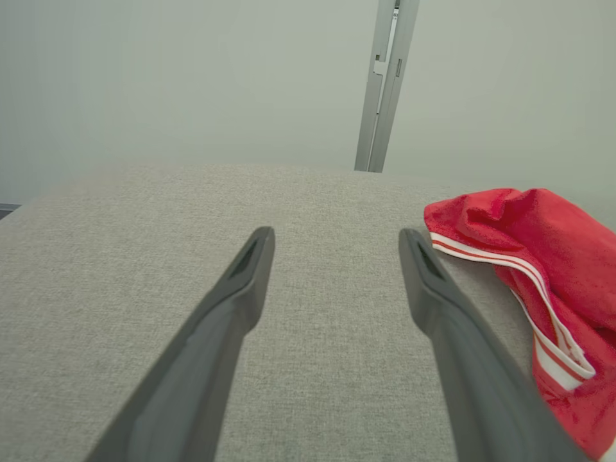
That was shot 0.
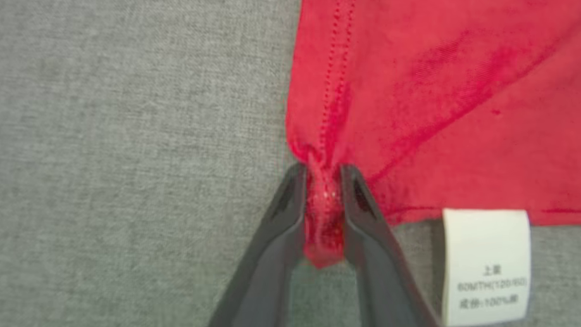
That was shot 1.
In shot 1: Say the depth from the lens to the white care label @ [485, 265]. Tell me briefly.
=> The camera is 8.3 centimeters from the white care label @ [485, 265].
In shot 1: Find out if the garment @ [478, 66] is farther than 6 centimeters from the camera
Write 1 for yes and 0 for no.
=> 1
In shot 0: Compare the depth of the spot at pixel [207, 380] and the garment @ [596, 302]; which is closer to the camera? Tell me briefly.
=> The spot at pixel [207, 380] is closer.
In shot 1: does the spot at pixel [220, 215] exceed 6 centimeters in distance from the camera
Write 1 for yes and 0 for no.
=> 1
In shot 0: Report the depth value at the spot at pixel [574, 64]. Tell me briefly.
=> 60.9 centimeters, roughly.
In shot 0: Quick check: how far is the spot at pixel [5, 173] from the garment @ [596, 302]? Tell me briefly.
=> Approximately 117.3 centimeters.
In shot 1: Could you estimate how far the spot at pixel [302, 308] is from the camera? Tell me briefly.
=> 9.2 centimeters or so.
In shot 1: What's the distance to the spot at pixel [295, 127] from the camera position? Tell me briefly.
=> It's 10.2 centimeters away.
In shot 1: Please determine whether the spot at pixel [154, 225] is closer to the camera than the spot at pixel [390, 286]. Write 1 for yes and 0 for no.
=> 0
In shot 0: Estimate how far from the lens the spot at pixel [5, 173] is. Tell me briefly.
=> Estimated at 81.9 centimeters.
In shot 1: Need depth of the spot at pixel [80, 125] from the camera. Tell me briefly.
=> Roughly 10.3 centimeters from the viewpoint.
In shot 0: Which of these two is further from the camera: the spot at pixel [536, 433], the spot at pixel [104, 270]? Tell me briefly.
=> The spot at pixel [104, 270] sits farther back.
